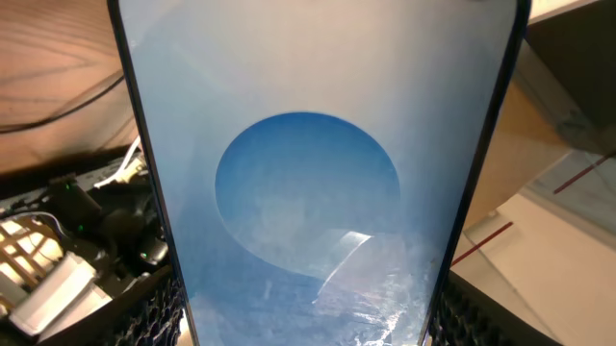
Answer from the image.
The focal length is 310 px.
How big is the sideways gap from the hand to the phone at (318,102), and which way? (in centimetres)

right by 0.3 cm

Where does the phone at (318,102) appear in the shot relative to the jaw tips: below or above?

above

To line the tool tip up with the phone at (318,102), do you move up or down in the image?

up

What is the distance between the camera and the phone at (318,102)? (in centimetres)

approx. 6.6 cm

